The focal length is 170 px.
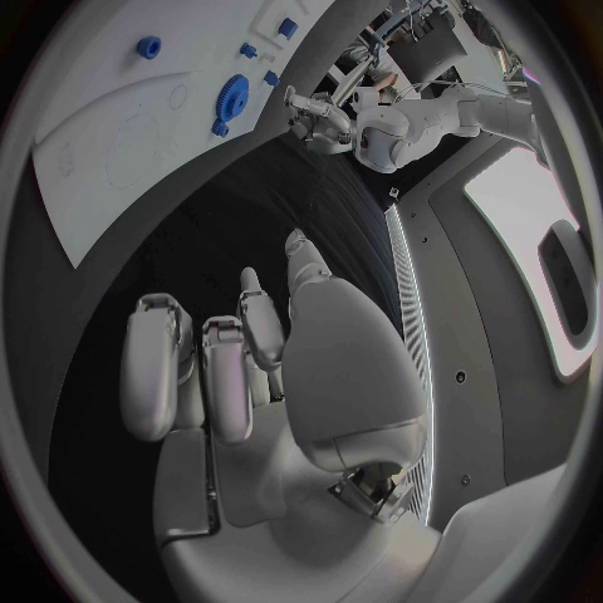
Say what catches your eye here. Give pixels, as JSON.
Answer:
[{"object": "gear", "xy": [231, 96]}]

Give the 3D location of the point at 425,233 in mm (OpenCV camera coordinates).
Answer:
(1815, -772, 1912)

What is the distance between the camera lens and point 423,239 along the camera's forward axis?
1898mm

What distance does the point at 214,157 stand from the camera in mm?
253

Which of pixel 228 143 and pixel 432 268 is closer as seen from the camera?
pixel 228 143

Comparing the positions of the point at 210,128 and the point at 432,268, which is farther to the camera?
the point at 432,268

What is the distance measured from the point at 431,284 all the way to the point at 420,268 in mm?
294

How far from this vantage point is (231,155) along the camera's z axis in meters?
0.314

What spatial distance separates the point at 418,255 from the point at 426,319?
81.7 cm

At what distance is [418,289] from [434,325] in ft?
1.487

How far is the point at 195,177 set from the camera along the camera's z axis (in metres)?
0.237

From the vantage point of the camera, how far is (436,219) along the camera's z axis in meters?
1.822

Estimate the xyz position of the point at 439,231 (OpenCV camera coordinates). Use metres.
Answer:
(1.894, -0.741, 1.710)

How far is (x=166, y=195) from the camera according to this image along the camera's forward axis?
0.615ft

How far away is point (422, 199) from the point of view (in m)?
2.217

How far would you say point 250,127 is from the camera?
27.9 cm

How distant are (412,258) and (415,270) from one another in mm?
203
